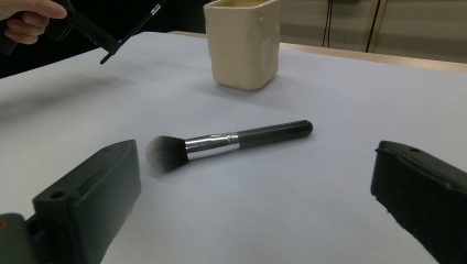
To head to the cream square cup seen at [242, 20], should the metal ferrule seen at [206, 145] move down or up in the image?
up
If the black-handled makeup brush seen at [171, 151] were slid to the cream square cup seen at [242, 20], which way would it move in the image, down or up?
up
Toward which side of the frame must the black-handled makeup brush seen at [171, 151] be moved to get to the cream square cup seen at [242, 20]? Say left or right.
right
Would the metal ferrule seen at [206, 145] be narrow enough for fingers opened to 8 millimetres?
No
